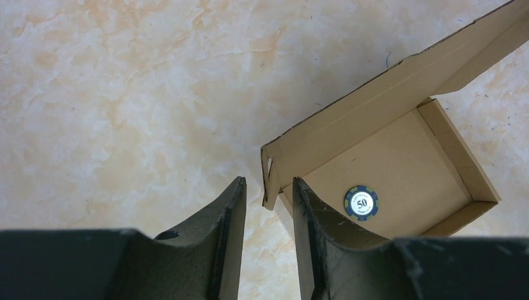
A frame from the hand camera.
Q: I'd like to know the width of the poker chip.
A: I'd estimate 3.9 cm.
Q: How far does the plain brown corrugated-cardboard box at (380, 140) sit from the poker chip at (360, 202)?
A: That's roughly 7.7 cm.
